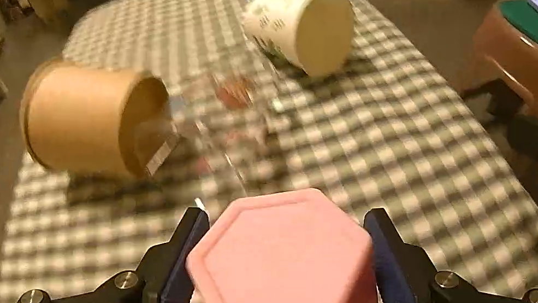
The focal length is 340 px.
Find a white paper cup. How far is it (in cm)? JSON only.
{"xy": [303, 29], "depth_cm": 23.8}
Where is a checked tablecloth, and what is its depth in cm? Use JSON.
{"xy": [407, 149], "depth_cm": 21.9}
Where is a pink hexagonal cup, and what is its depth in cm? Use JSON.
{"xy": [292, 297], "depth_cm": 7.3}
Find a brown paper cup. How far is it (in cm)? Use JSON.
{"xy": [90, 122], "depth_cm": 18.1}
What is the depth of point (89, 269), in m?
0.180
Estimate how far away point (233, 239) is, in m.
0.090
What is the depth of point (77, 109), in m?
0.182
